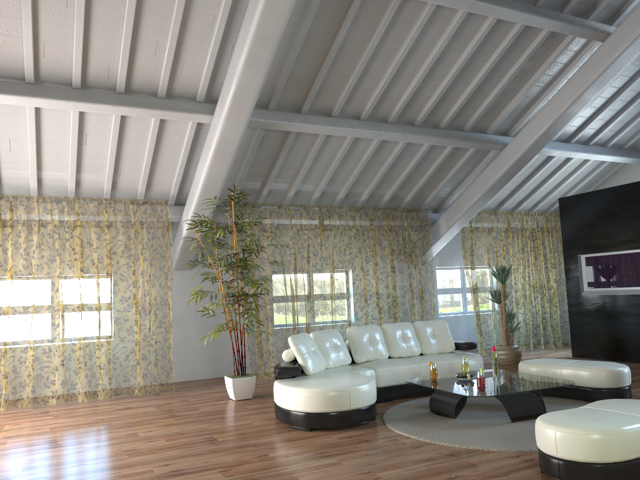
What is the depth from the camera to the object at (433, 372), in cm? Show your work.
Edges: (431, 360), (433, 381)
Actual span parallel to the image plane ≈ 20.0 cm
Span in the image = sqrt((433 - 431)^2 + (381 - 360)^2) = 21 px
Focal length ≈ 550 px
Depth = focal length * actual span / span in the image = 550 * 20.0 / 21 = 523.8 cm
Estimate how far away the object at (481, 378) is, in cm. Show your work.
Edges: (481, 368), (482, 390)
Actual span parallel to the image plane ≈ 19.5 cm
Span in the image = sqrt((482 - 481)^2 + (390 - 368)^2) = 22 px
Depth = focal length * actual span / span in the image = 550 * 19.5 / 22 = 487.5 cm
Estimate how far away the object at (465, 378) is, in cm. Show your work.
Edges: (455, 377), (476, 377)
Actual span parallel to the image plane ≈ 19.9 cm
Span in the image = 476 - 455 = 21 px
Depth = focal length * actual span / span in the image = 550 * 19.9 / 21 = 521.2 cm
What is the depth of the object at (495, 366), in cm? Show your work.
Edges: (493, 346), (496, 381)
Actual span parallel to the image plane ≈ 34.0 cm
Span in the image = sqrt((496 - 493)^2 + (381 - 346)^2) = 35 px
Depth = focal length * actual span / span in the image = 550 * 34.0 / 35 = 534.3 cm
